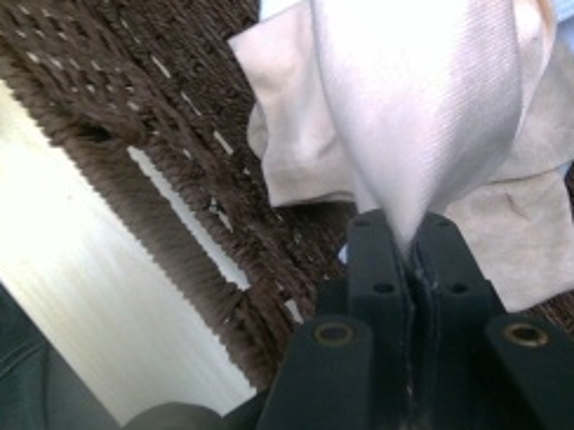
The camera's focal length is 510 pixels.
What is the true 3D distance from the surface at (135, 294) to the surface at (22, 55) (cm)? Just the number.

15.7

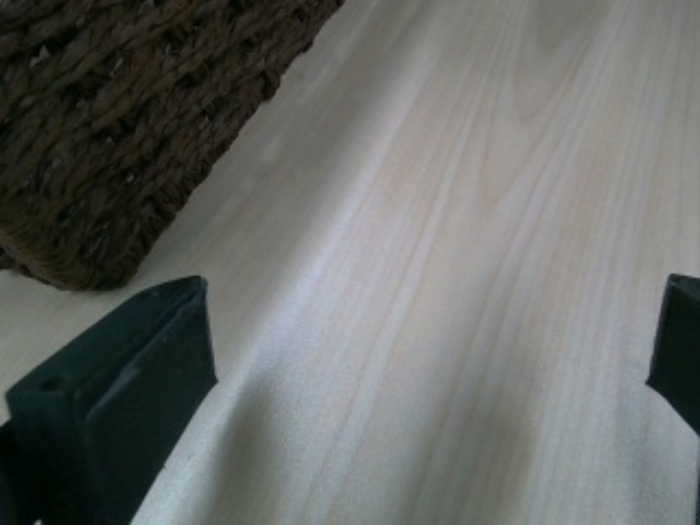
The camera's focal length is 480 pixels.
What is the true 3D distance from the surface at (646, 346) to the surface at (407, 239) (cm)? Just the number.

7.4

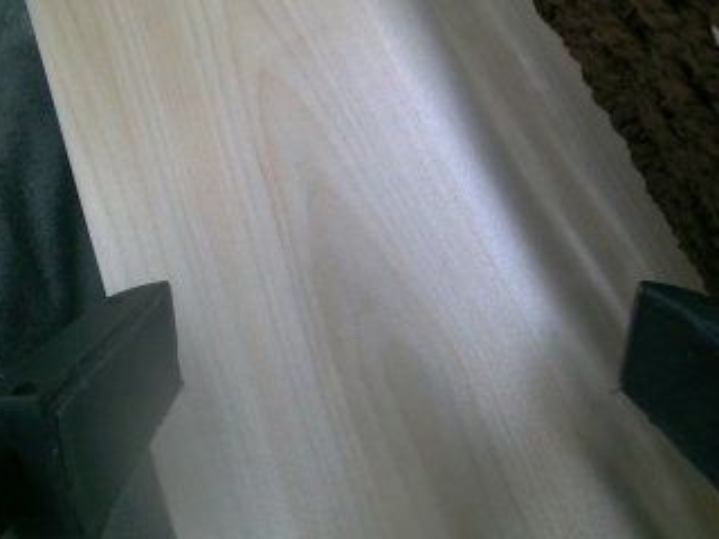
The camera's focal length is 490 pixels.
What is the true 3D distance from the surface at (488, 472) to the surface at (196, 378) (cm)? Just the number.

8.3

